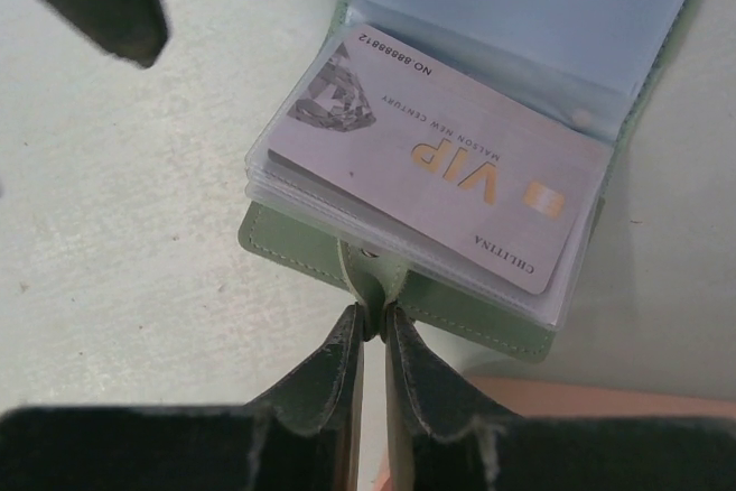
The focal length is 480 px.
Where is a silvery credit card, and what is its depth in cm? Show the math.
Location: (468, 166)
Opposite edges: (308, 84), (573, 221)
Span in the image = √((573 - 308)² + (221 - 84)²) = 298 px
True span ≈ 8.4 cm
Distance = focal length × true span / span in the image = 480 × 8.4 / 298 = 13.5 cm
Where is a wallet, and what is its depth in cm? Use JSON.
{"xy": [571, 53], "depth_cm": 15.3}
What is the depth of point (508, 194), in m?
0.135
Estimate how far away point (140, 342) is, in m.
0.201
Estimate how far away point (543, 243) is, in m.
0.131
